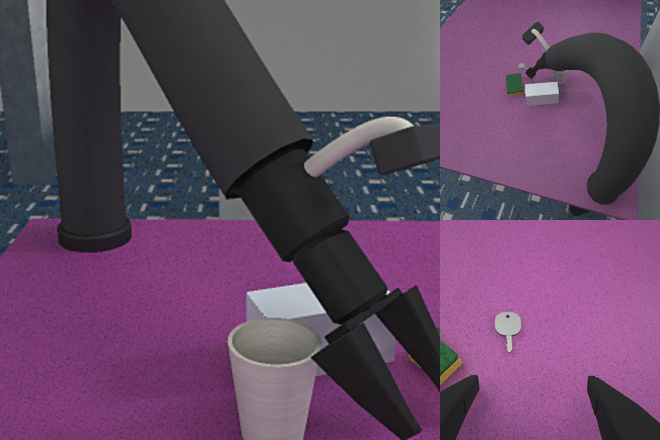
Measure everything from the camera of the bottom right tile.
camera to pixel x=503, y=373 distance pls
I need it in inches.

7.8

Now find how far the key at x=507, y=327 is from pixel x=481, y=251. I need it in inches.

4.5

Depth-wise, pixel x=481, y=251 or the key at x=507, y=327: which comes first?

key at x=507, y=327

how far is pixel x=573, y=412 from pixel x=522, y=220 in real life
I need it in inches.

10.6

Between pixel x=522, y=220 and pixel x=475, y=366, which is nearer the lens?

pixel x=475, y=366

